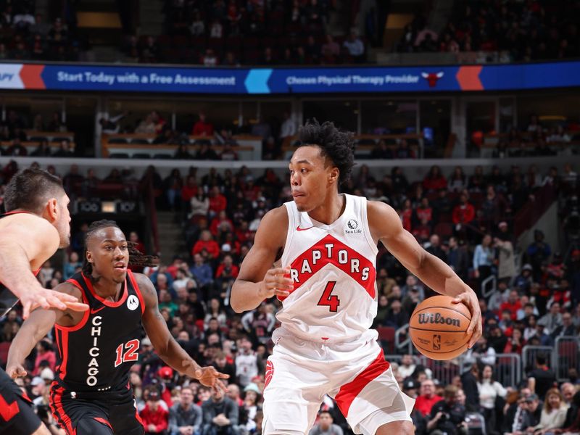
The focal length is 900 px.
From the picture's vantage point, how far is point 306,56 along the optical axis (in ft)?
85.3

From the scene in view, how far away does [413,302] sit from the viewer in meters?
16.2

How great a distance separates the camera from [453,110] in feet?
89.1

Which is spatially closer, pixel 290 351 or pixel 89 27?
pixel 290 351

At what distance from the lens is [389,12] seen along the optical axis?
3055 cm

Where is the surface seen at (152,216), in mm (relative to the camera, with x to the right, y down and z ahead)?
(-3347, -26, 21922)

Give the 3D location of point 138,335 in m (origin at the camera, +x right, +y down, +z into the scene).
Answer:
(-1.12, 0.87, 6.62)

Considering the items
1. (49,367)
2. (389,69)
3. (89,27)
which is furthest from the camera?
(89,27)

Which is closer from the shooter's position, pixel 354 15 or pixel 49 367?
pixel 49 367

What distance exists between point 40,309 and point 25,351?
0.36 metres

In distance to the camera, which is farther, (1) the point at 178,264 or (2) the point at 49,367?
(1) the point at 178,264

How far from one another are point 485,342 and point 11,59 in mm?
15762

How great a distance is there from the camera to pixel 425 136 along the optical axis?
2645 centimetres

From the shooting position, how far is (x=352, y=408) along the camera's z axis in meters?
5.72

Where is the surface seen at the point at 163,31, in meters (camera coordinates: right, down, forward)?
(-3.91, -5.75, 27.83)

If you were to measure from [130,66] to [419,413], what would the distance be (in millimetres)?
15503

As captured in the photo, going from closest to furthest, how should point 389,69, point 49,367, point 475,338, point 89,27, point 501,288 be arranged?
1. point 475,338
2. point 49,367
3. point 501,288
4. point 389,69
5. point 89,27

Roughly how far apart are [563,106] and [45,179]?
2405 cm

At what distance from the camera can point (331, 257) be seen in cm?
572

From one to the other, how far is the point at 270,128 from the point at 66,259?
9.38 meters

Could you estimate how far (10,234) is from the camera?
13.4 feet

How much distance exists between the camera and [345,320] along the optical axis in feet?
18.8

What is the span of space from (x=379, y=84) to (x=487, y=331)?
1141cm
